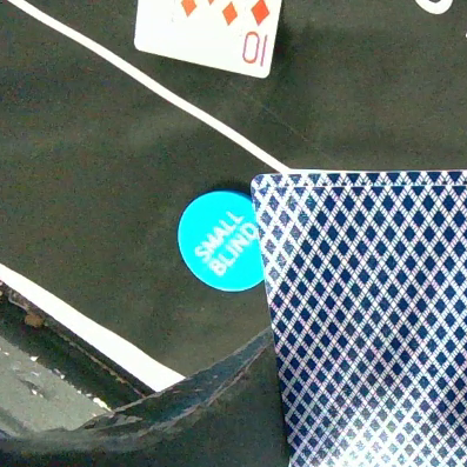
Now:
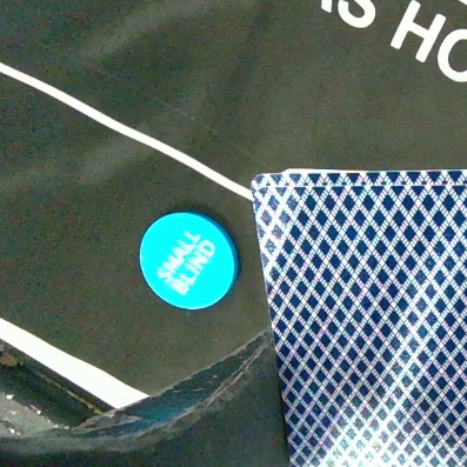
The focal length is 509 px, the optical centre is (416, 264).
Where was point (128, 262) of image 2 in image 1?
[166, 237]
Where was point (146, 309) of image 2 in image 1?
[180, 287]
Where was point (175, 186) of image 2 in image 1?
[223, 163]
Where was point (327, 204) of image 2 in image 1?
moved
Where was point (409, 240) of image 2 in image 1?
moved
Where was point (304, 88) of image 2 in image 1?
[368, 73]
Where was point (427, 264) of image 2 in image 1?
moved
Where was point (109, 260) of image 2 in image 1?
[146, 232]
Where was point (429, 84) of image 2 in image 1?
out of view
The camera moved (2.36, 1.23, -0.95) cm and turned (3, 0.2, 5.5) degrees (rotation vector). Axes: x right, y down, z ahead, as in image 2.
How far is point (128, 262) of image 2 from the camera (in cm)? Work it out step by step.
Match in image 1: (166, 237)
Lens distortion: small
Corrected for the turn = (166, 237) rotated by (-3, -0.2, -5.5) degrees = (164, 288)
Disparity in x = 164 - 128 = 36 px
Pixels from centre = 164 - 416 = -252 px
Depth = (focal length × move right - pixels from centre × move ahead) / disparity = (509 × 2.36 - (-252) × (-0.95)) / 36 = (1201.24 - 239.4) / 36 = 961.84 / 36 = 26.7 cm
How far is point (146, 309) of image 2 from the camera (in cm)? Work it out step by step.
Match in image 1: (180, 287)
Lens distortion: small
Corrected for the turn = (180, 287) rotated by (-3, -0.2, -5.5) degrees = (181, 337)
Disparity in x = 181 - 146 = 35 px
Pixels from centre = 181 - 416 = -235 px
Depth = (focal length × move right - pixels from centre × move ahead) / disparity = (509 × 2.36 - (-235) × (-0.95)) / 35 = (1201.24 - 223.25) / 35 = 977.99 / 35 = 27.9 cm
